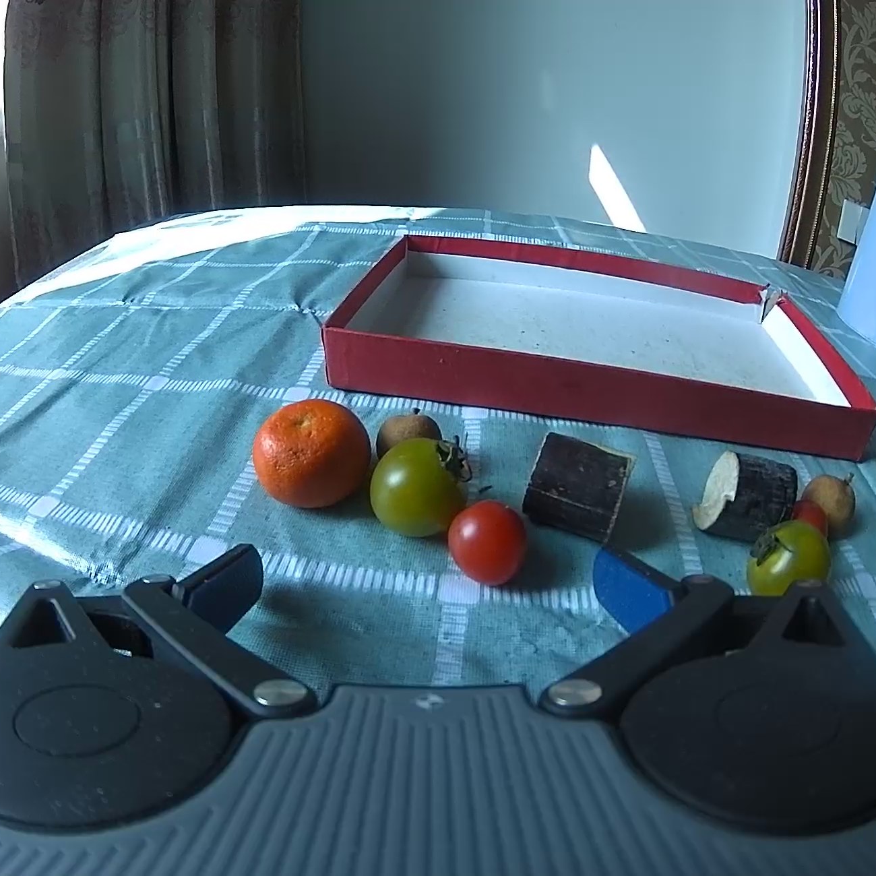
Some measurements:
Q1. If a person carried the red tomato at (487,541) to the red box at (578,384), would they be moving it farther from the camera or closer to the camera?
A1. farther

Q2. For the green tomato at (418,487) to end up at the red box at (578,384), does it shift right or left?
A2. right

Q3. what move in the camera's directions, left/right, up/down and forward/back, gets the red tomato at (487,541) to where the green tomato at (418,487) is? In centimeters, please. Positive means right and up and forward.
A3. (-2.1, +1.6, +0.9)

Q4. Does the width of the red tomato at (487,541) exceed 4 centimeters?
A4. No.

